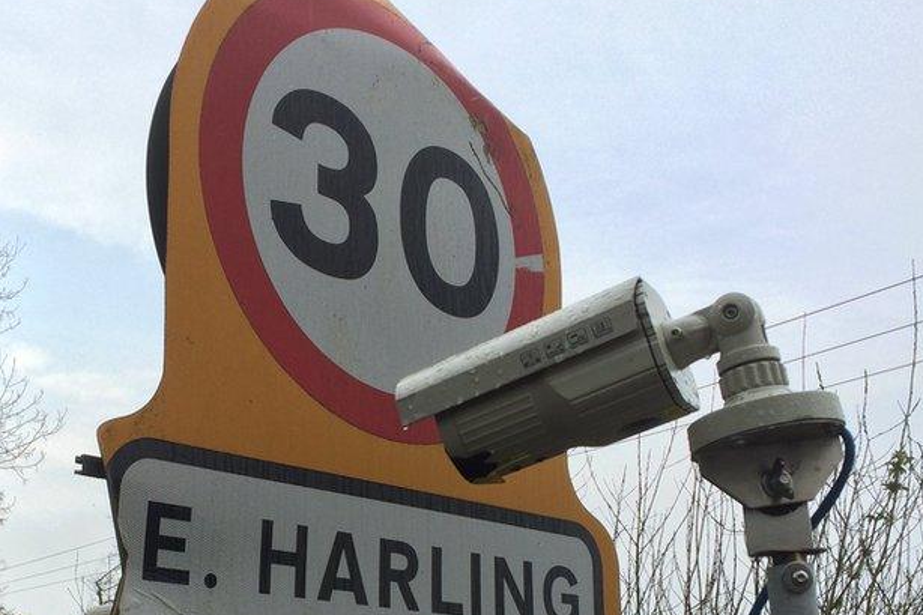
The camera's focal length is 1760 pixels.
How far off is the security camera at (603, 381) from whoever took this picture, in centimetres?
186.6 cm.
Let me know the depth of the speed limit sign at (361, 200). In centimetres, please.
Approximately 224.9 cm.
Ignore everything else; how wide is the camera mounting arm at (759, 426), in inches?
6.3 in or so.
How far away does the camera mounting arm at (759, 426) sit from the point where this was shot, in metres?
1.832 m or so.
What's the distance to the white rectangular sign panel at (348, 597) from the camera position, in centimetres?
204.2 cm from the camera.
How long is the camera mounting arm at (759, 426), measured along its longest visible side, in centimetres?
I'd put the camera mounting arm at (759, 426) at 27.9 cm.
